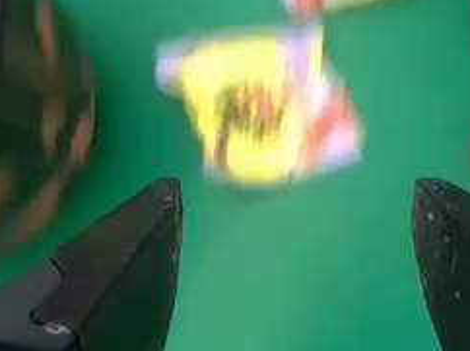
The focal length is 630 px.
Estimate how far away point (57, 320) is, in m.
0.061
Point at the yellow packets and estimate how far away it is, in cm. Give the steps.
Location: (263, 105)
Edges: (188, 119), (345, 93)
Apparent size = sqrt((345 - 188)^2 + (119 - 93)^2) = 159 px
True size ≈ 7.4 cm
Distance from the camera = focal length * true size / apparent size = 630 * 7.4 / 159 = 29.3 cm
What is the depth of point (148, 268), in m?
0.081
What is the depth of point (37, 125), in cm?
22.7
